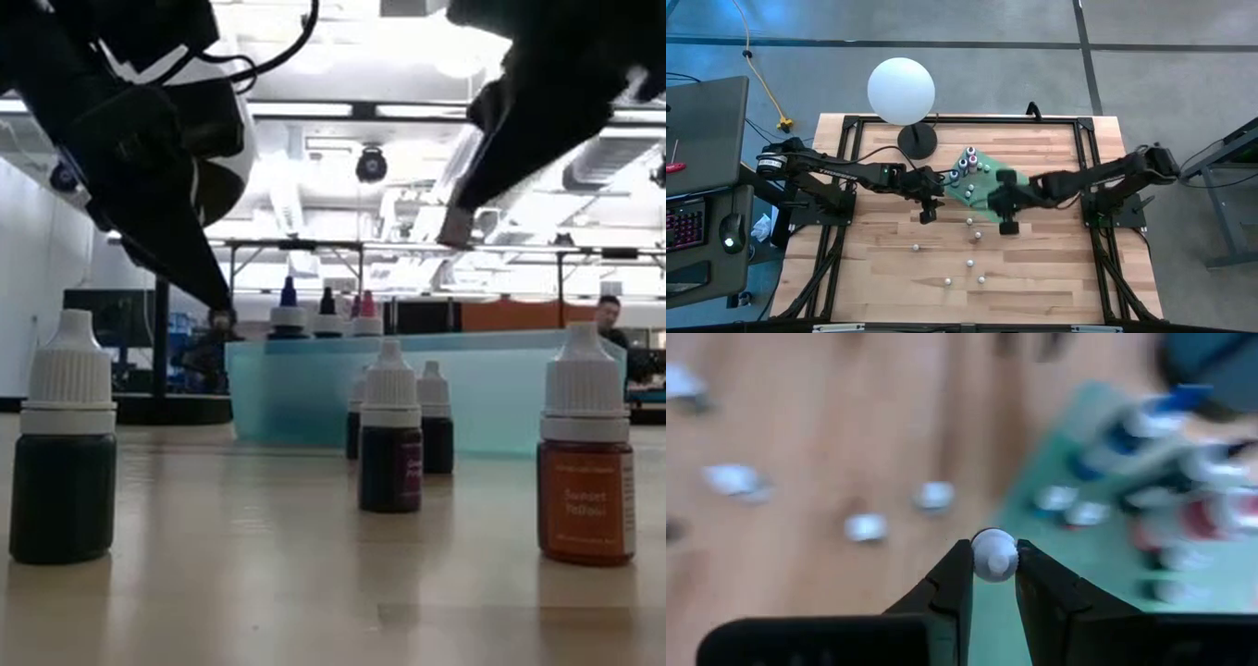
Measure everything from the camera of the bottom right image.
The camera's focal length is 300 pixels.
From the viewpoint of this photo, the spot at pixel (991, 517) is 10.2 in away.
Between the spot at pixel (838, 376) and the small bottle near (995, 555), the one closer to the camera is the small bottle near (995, 555).
From the lens, the spot at pixel (1169, 381) is about 13.3 in away.
The distance between the lens and the spot at pixel (1046, 503) is 9.8 in.
The depth of the spot at pixel (1233, 475) is 7.8 in.
